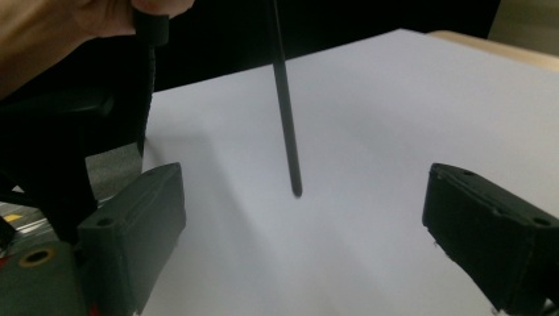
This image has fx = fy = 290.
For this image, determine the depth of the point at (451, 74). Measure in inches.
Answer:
15.0
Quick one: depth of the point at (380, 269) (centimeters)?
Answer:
18.4
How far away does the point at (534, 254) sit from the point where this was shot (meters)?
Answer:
0.060
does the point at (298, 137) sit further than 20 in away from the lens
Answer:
No.
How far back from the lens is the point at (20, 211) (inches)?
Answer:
51.7
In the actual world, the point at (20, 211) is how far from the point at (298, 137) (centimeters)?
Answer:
159.7
